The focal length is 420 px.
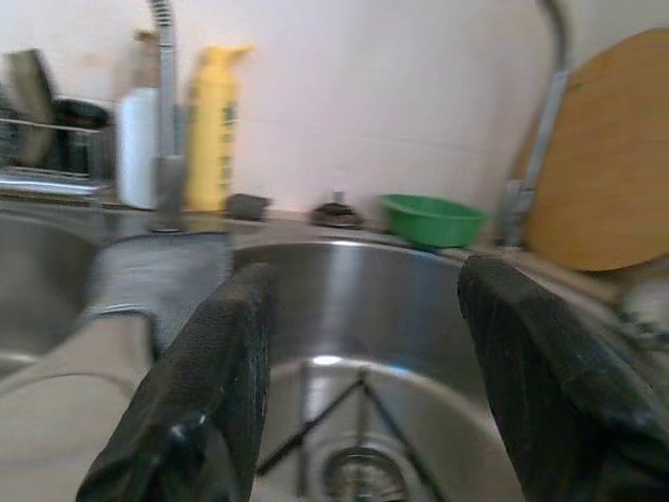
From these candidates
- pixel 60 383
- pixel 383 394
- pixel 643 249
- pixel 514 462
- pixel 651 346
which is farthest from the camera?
pixel 383 394

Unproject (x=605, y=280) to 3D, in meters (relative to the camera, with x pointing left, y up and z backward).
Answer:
(-0.304, -0.039, -0.469)

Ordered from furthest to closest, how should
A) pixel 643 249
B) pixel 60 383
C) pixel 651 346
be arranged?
pixel 643 249 > pixel 651 346 > pixel 60 383

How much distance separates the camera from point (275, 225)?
52.4 centimetres

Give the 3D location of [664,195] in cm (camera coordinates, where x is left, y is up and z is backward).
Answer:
(-33.3, 5.1, -42.3)

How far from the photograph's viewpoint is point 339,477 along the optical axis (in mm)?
399

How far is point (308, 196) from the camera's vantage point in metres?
0.585

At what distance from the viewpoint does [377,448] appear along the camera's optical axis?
1.425ft

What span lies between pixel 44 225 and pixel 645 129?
64.8 centimetres

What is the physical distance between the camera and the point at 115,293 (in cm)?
30.0

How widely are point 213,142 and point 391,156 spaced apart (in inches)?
9.44

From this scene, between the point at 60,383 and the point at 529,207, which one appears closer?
the point at 60,383

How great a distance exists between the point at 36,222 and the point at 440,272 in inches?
17.53

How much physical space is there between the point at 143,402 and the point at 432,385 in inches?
19.46

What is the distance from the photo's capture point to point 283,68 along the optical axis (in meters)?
0.532

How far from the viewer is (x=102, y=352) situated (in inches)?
9.31

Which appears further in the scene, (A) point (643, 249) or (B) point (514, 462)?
(A) point (643, 249)

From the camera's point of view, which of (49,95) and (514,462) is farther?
(49,95)

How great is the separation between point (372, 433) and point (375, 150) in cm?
35.9

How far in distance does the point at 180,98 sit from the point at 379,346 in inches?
15.20

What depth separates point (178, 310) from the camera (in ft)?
1.108

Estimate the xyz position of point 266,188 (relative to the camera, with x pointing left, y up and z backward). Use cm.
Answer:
(9.1, 7.7, -57.1)

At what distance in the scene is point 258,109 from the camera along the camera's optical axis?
0.540 m
